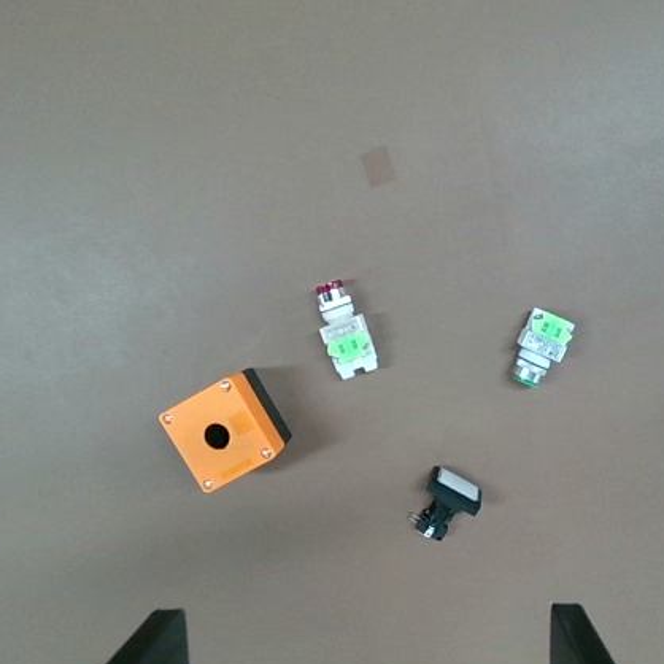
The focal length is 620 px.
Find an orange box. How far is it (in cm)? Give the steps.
Location: (227, 429)
Opposite edges: (182, 456), (273, 404)
Size in the image = √((273 - 182)² + (456 - 404)²) = 105 px
True size ≈ 8.7 cm
Depth = focal length · true size / size in the image = 620 · 8.7 / 105 = 51.4 cm
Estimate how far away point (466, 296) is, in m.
0.541
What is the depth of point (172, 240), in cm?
54.1
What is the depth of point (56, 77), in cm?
52.0
